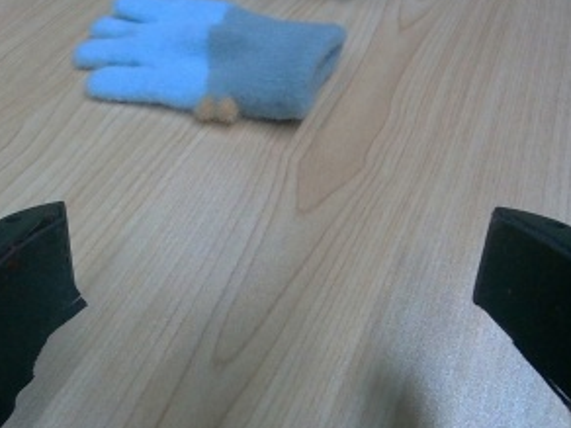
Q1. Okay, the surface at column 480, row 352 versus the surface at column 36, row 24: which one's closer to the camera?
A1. the surface at column 480, row 352

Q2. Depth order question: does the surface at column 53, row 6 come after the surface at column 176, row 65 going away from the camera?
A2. yes

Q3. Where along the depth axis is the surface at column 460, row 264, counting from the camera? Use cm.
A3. 14.1cm

